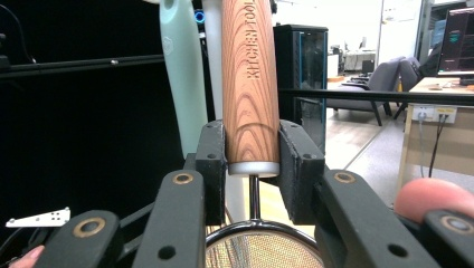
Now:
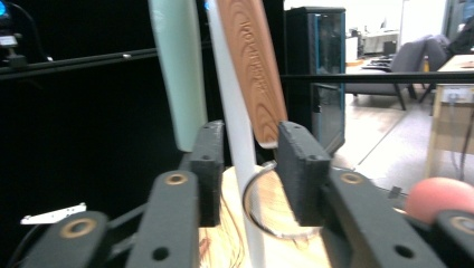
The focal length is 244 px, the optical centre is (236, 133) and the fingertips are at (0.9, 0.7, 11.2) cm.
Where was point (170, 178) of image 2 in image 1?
[177, 177]
